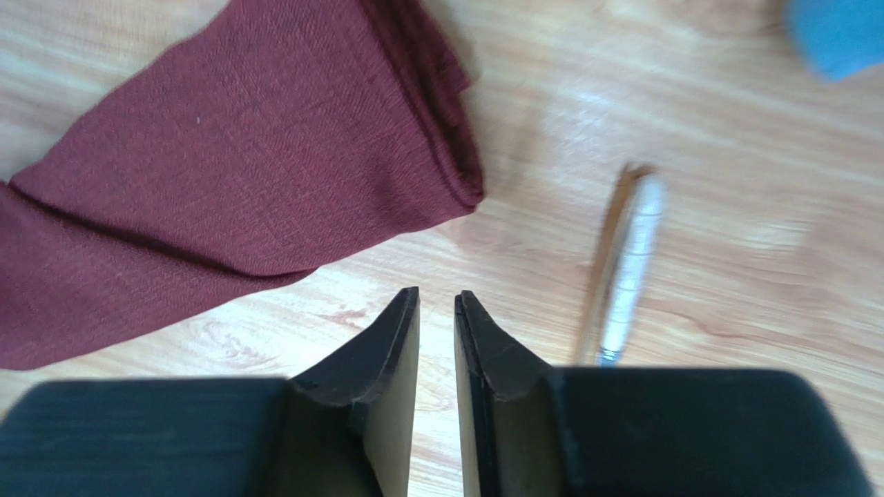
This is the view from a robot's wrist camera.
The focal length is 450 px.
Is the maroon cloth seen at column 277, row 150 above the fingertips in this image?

Yes.

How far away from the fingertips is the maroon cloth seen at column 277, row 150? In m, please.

0.082 metres.

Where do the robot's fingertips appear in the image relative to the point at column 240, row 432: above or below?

Above.

